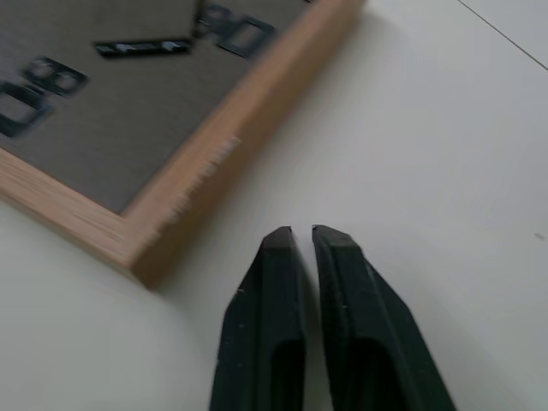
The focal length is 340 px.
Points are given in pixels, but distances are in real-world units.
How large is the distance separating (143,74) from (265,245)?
77mm

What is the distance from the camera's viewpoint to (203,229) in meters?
0.096

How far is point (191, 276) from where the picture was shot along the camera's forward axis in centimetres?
9.3

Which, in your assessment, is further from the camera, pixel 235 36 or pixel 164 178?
pixel 235 36

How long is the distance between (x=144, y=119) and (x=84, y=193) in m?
0.029

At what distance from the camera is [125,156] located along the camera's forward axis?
9.4 centimetres

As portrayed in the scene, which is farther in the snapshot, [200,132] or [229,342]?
[200,132]

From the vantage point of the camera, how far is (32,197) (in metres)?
0.085

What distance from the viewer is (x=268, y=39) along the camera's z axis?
125mm

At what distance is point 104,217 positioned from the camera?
0.080 meters

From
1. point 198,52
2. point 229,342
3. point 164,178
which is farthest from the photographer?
point 198,52

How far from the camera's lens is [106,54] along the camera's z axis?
0.118 m

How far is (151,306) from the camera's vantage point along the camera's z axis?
95 millimetres

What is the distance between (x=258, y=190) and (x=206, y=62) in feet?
0.163

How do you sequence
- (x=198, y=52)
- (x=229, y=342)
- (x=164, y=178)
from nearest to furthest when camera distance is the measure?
(x=229, y=342)
(x=164, y=178)
(x=198, y=52)

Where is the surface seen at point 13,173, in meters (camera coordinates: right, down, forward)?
(-0.072, -0.009, 0.094)

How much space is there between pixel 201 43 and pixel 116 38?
1.19 inches

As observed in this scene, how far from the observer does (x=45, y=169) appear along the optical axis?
0.091 metres

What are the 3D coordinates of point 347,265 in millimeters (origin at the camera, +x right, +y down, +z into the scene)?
(16, 13, 71)

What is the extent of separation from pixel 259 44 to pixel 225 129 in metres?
0.049

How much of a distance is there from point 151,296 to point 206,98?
2.47 inches

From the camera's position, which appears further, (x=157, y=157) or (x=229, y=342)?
(x=157, y=157)

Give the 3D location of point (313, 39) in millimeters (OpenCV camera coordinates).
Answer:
(16, -61, 125)
